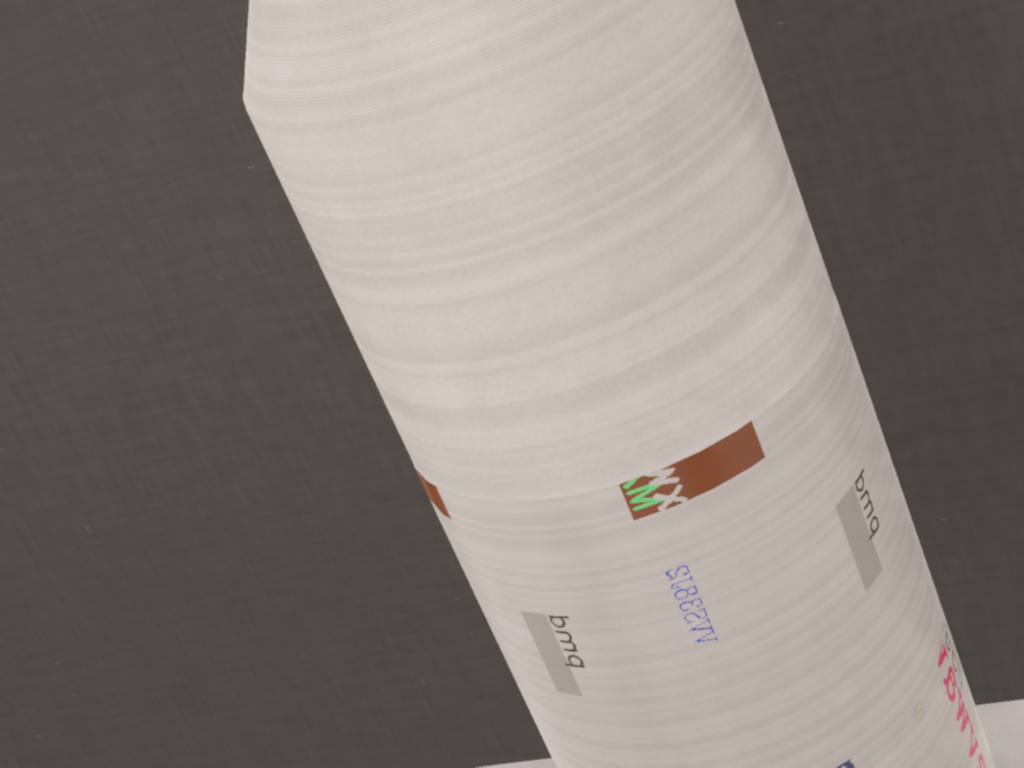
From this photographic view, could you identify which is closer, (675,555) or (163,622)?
(675,555)

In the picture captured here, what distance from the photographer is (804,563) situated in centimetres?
35.6

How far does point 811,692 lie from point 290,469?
352 millimetres

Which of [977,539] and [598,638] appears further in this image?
[977,539]

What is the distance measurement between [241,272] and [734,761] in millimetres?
328

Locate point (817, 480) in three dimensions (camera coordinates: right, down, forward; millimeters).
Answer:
(56, 18, 354)

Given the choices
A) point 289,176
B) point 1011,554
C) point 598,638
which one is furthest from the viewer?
point 1011,554

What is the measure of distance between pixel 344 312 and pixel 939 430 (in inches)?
12.18

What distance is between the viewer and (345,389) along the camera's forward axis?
665mm

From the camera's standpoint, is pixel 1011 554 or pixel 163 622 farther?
pixel 163 622

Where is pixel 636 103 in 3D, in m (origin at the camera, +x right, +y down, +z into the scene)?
(0.020, -0.046, 0.316)

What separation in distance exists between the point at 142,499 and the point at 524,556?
15.13 inches

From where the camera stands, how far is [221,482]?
701 mm

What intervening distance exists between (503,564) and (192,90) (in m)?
0.301

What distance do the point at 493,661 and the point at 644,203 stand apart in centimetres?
41.7

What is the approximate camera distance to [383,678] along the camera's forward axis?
28.88 inches

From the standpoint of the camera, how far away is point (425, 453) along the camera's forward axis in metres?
0.360

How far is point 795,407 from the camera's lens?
13.70 inches

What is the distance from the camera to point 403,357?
343mm

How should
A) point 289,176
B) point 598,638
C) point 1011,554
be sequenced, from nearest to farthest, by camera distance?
point 289,176 < point 598,638 < point 1011,554

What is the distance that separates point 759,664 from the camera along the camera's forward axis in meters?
0.360

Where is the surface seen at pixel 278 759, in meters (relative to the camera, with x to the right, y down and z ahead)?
(-0.093, 0.149, 0.772)

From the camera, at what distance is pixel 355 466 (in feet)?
2.237
